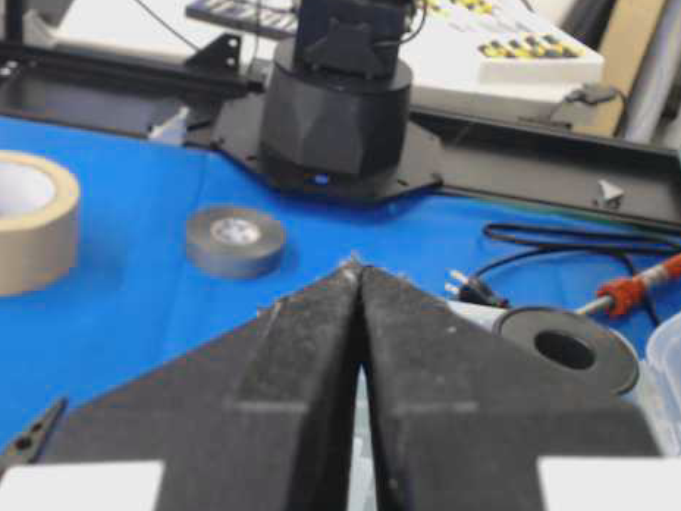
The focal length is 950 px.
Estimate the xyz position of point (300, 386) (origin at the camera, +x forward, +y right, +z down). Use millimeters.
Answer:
(99, -4, 14)

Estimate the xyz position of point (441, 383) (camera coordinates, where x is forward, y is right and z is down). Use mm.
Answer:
(98, 10, 13)

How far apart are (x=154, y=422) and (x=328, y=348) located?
26 millimetres

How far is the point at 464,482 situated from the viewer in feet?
0.260

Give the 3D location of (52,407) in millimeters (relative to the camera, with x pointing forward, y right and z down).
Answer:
(525, -157, 83)

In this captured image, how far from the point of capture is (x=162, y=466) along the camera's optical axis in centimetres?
8.2

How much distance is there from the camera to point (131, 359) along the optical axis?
57.5cm

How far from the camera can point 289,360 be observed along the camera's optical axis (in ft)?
0.354

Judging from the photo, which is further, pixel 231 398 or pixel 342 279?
pixel 342 279

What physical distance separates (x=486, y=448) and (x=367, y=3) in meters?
0.632

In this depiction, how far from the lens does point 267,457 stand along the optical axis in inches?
3.34

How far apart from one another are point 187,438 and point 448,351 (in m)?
0.035

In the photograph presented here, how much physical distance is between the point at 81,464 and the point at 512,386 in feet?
0.139

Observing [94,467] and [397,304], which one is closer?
[94,467]

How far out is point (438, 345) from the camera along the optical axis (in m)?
0.111

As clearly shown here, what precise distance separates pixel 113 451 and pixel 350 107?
665 mm

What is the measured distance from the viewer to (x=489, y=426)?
0.087 m

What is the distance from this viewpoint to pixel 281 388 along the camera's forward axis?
0.328 feet

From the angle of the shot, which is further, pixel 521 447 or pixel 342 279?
pixel 342 279

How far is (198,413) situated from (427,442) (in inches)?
0.89

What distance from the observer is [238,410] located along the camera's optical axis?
92 mm
